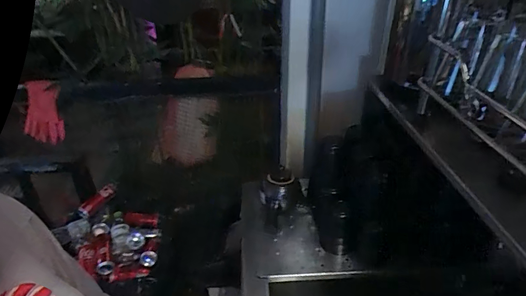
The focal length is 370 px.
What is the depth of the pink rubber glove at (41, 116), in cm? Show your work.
Edge pixels: (44, 80), (44, 142)
Real span ~ 21.0 cm
Span in the image = 142 - 80 = 62 px
Depth = focal length * real span / span in the image = 370 * 21.0 / 62 = 125.3 cm
